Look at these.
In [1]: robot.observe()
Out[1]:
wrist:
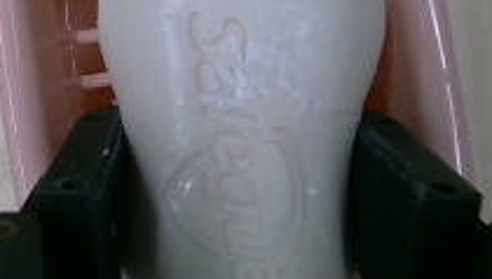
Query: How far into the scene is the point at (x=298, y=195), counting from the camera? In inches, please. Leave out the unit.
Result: 2.8
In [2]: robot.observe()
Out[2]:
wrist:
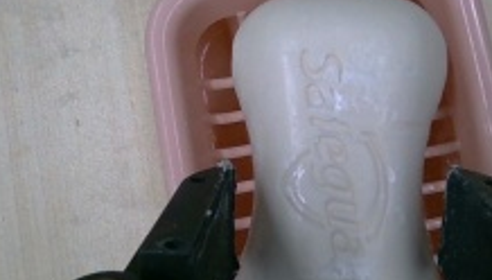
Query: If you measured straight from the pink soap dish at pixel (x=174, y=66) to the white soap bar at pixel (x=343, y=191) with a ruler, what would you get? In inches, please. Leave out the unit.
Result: 2.3
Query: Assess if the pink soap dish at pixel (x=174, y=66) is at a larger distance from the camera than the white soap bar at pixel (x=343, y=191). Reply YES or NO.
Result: YES.
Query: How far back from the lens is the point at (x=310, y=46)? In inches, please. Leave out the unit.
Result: 3.5
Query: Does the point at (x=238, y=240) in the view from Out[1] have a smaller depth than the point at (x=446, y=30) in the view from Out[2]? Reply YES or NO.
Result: YES.
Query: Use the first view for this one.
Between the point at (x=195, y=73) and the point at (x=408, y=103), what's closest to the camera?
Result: point at (x=195, y=73)
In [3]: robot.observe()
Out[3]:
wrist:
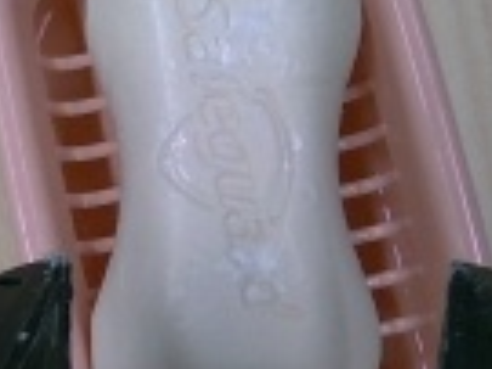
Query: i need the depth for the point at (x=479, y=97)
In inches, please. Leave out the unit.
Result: 7.5
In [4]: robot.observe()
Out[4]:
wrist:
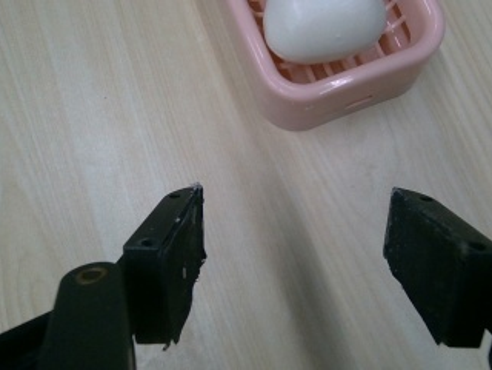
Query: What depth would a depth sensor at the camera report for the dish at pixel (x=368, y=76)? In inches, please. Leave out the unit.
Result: 5.4
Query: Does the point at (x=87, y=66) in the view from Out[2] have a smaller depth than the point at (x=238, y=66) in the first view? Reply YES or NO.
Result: NO.
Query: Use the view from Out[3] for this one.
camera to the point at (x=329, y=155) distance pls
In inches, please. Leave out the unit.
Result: 5.4
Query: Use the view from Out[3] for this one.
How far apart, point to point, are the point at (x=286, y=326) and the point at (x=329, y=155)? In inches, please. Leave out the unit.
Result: 1.2
